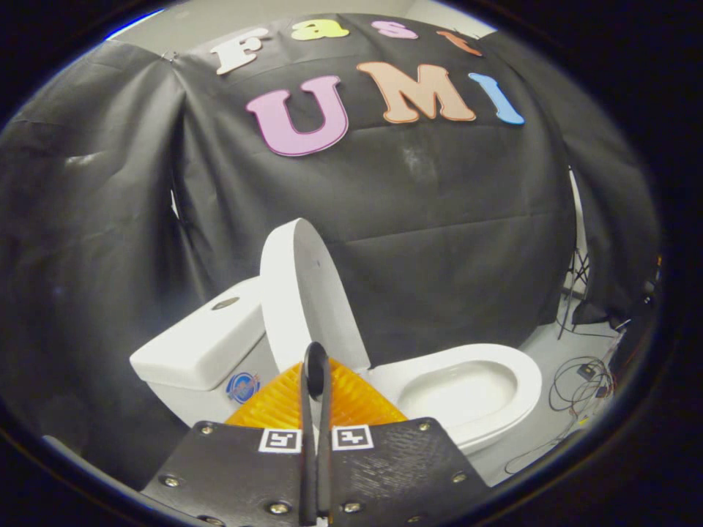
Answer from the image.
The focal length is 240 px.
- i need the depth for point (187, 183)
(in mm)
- Approximately 609 millimeters.
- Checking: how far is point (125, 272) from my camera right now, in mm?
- Around 407 millimeters.
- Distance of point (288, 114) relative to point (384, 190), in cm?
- About 43 centimeters.
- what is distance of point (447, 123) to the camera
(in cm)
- Roughly 62 centimeters.
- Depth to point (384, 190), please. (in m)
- About 0.69 meters.
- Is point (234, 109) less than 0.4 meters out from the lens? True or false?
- False
